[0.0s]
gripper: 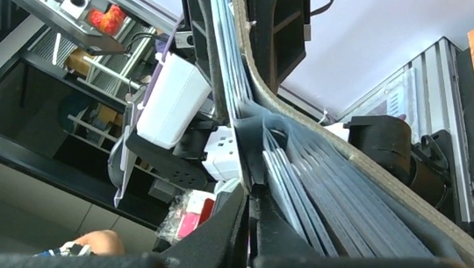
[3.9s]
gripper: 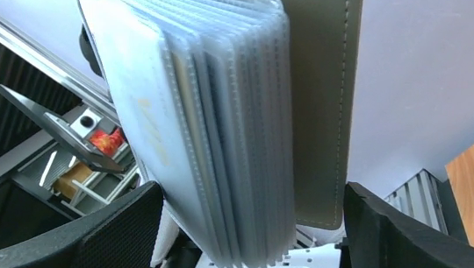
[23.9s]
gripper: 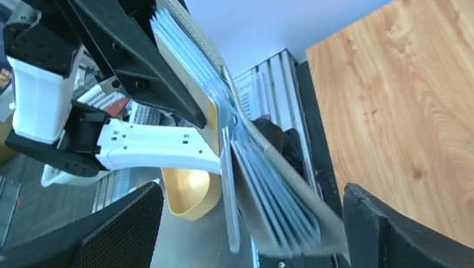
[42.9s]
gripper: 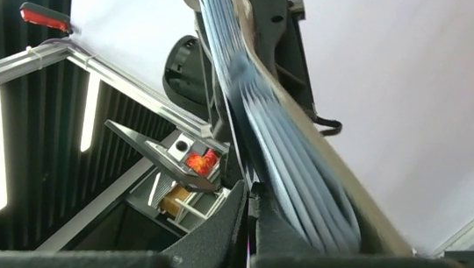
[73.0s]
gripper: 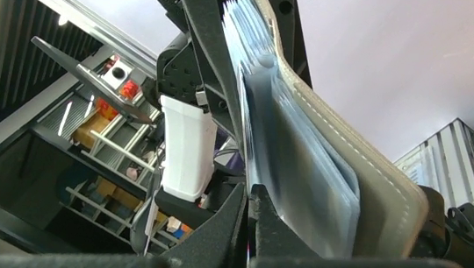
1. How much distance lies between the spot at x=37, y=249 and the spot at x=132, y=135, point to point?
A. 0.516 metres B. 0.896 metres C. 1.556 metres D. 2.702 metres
C
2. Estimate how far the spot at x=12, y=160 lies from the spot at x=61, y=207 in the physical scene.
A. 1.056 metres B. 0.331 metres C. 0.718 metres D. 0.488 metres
C
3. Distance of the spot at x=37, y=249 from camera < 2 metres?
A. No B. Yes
A
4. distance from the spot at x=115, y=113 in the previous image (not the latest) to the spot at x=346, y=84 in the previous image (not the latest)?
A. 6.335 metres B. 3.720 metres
B
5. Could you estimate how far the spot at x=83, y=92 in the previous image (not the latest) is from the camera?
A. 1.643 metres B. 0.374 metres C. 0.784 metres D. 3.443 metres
D
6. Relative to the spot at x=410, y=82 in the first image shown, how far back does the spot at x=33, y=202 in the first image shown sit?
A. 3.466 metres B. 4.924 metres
A
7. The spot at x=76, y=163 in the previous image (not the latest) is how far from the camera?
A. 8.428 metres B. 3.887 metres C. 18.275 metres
B
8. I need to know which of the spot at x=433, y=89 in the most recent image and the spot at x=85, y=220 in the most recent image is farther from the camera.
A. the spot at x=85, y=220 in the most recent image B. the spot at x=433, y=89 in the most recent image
A
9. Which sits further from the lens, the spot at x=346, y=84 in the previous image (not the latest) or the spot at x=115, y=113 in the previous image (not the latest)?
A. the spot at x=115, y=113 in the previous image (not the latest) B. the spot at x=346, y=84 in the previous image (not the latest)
A
